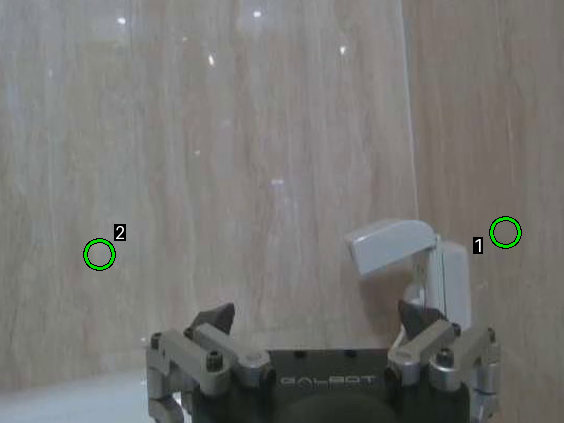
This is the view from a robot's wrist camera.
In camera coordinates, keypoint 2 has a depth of 58.4 cm.
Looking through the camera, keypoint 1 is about 35.5 cm away.
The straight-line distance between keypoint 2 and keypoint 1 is 59.4 cm.
